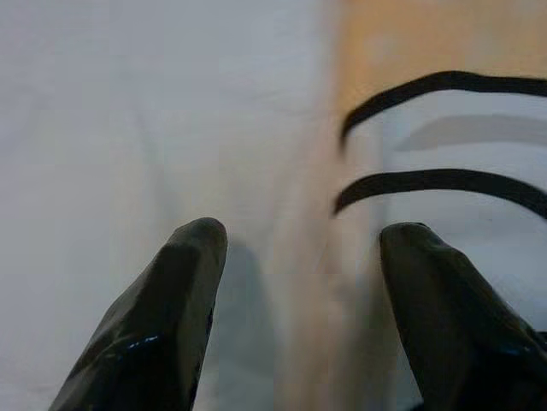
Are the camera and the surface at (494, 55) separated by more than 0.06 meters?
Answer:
yes
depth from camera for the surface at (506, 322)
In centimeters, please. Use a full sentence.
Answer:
The surface at (506, 322) lies at roughly 6.2 centimeters from the camera.
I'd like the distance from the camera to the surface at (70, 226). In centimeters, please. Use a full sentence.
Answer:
The camera sees the surface at (70, 226) at a depth of 13.0 centimeters.
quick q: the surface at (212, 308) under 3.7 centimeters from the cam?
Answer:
no
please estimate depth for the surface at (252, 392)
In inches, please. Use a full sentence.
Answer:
Measured from the camera, the surface at (252, 392) is 4.2 inches away.
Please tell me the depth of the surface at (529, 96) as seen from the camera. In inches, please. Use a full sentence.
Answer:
The surface at (529, 96) has a depth from the camera of 4.1 inches.
